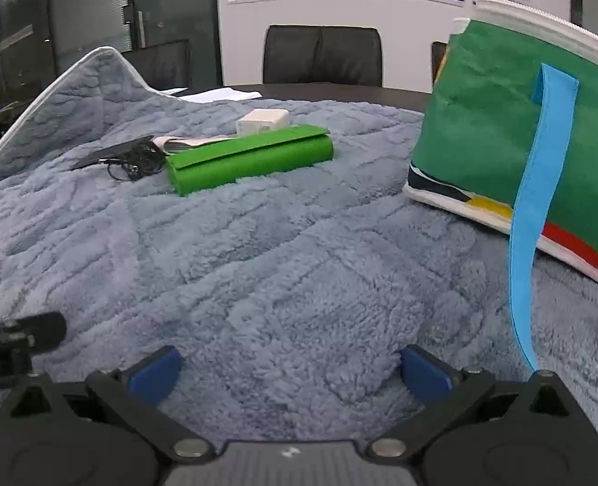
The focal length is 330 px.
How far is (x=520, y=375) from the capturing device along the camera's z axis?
0.118 m

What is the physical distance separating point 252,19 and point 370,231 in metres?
2.819

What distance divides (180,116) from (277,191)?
315mm

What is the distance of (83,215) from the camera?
9.00 inches

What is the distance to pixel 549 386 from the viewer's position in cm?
6.3

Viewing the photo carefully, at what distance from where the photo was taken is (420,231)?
203 millimetres

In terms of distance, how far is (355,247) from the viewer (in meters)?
0.188

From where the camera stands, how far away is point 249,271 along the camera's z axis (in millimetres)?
176

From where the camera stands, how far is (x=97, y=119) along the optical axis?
43.1 centimetres

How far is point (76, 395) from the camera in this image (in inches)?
2.48

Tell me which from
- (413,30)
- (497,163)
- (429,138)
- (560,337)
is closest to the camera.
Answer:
(560,337)

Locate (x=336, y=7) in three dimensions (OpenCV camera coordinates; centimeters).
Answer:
(30.4, -188.2, 218.4)

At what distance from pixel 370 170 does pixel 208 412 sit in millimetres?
238

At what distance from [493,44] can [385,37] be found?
2713mm

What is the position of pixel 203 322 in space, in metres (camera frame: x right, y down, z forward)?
(-0.045, 0.037, 0.150)

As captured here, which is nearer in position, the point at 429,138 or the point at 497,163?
the point at 497,163

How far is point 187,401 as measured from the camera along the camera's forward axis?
115 mm

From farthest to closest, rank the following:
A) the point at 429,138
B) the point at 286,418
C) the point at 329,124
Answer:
the point at 329,124 → the point at 429,138 → the point at 286,418

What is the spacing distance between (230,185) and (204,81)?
2.843m

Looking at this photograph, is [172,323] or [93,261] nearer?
[172,323]

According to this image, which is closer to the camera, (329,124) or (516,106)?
(516,106)

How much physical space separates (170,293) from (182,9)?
3.079m

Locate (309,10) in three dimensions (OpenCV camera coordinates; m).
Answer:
(0.096, -1.868, 2.224)
